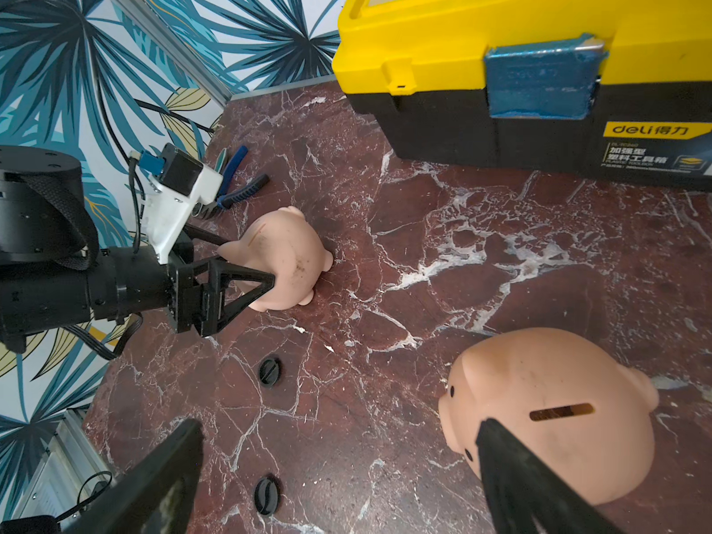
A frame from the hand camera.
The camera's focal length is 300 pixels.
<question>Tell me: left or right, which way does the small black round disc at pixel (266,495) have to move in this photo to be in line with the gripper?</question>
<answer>right</answer>
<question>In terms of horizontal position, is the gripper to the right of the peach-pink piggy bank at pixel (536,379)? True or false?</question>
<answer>False</answer>
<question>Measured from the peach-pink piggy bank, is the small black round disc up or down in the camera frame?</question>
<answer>down</answer>
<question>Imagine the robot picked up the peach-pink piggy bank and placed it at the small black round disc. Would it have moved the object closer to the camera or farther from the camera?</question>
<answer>farther</answer>
